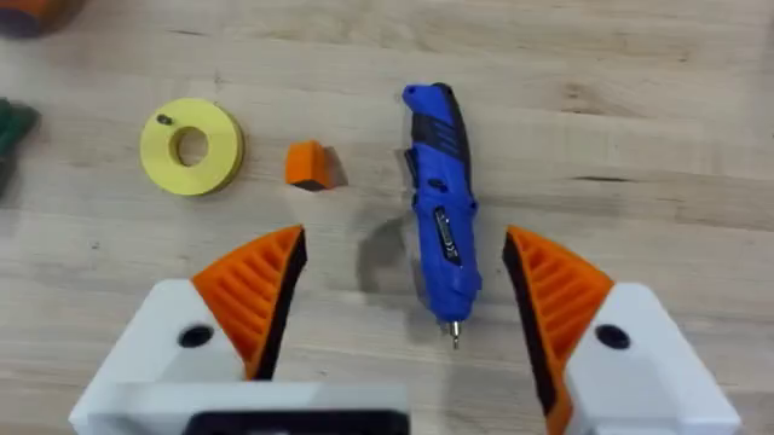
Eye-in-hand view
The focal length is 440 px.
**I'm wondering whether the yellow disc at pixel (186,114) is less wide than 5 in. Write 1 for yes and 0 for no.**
1

